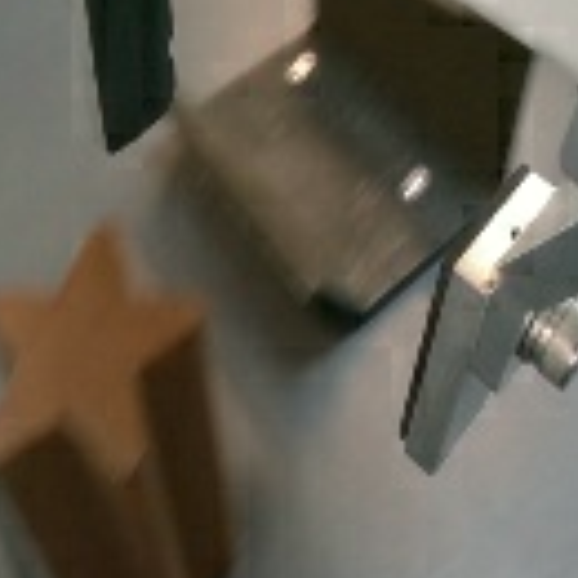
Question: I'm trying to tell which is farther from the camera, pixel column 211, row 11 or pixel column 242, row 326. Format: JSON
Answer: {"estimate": "pixel column 211, row 11"}

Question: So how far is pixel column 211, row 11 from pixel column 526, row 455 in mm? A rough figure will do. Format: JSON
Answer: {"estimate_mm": 240}

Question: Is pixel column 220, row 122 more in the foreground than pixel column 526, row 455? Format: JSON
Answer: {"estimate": false}

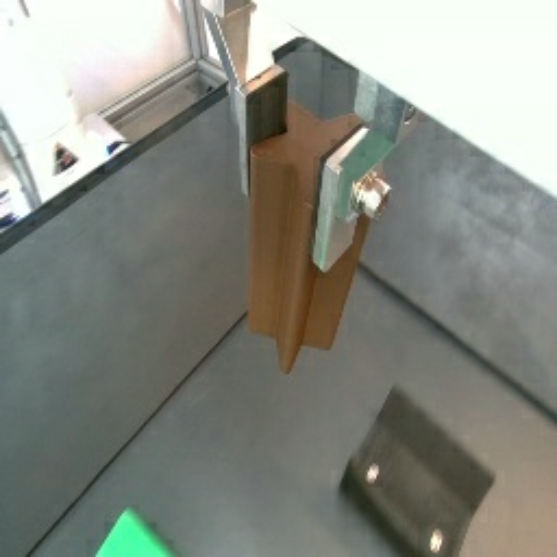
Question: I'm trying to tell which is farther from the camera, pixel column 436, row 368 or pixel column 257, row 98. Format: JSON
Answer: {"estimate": "pixel column 436, row 368"}

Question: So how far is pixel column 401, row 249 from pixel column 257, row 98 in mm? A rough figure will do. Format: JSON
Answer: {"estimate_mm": 417}

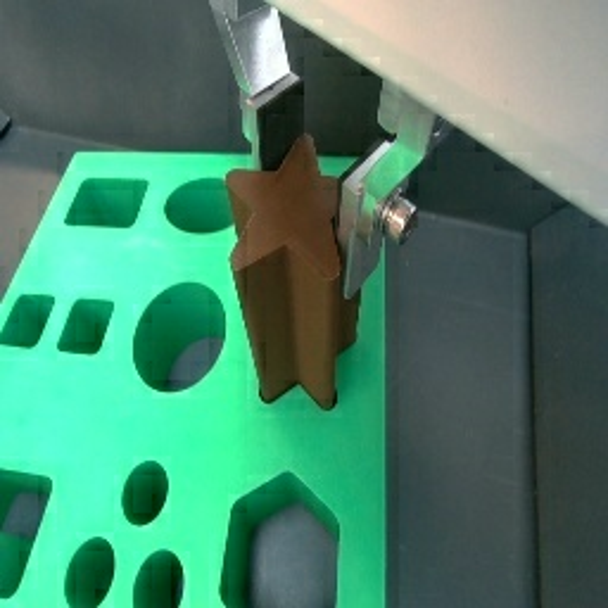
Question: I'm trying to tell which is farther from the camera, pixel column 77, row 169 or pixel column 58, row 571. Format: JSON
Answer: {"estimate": "pixel column 77, row 169"}

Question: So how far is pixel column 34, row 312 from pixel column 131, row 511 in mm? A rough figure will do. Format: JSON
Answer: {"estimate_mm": 125}

